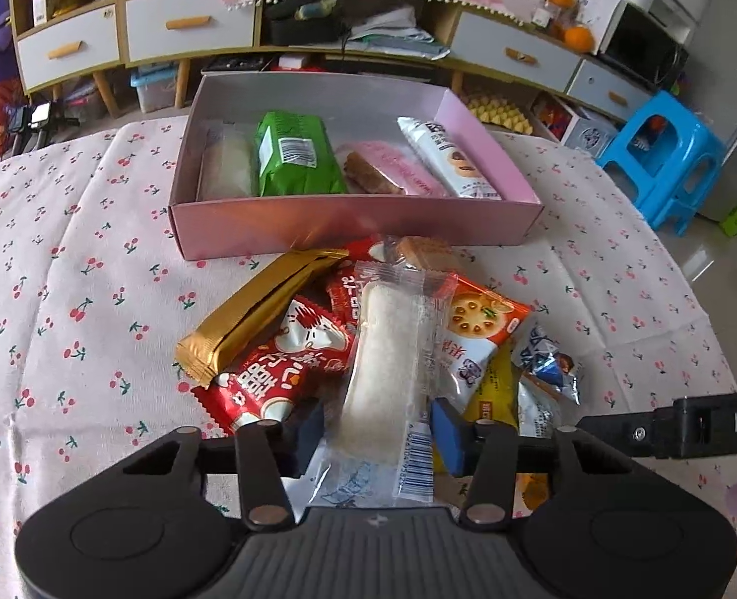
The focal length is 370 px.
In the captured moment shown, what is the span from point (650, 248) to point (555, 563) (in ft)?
1.359

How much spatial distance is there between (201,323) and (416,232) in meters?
0.145

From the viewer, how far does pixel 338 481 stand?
12.9 centimetres

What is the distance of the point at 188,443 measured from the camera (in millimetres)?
80

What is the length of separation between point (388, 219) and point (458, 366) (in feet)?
0.332

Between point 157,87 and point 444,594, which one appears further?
point 157,87

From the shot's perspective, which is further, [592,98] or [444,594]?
[592,98]

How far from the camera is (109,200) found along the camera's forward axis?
9.03 inches

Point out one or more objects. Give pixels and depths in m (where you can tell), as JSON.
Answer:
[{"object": "orange biscuit packet", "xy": [478, 321], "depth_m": 0.186}, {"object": "red packet", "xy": [279, 370], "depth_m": 0.151}, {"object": "pink box", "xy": [355, 221], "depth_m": 0.218}, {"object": "green packet", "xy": [294, 157], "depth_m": 0.208}, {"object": "gold bar", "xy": [260, 310], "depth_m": 0.175}, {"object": "blue stool", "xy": [662, 157]}]

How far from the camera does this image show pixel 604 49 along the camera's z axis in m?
0.824

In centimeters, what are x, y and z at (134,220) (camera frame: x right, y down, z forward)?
(-16.7, -5.9, 22.2)

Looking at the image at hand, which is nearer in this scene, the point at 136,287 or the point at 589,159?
the point at 136,287

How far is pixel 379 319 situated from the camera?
167 mm

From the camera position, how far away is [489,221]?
24.9cm

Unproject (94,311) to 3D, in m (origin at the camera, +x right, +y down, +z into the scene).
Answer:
(-0.165, 0.005, 0.178)

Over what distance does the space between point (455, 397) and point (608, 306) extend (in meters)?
0.194

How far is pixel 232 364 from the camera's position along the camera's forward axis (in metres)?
0.159

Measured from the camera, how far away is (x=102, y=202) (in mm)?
227
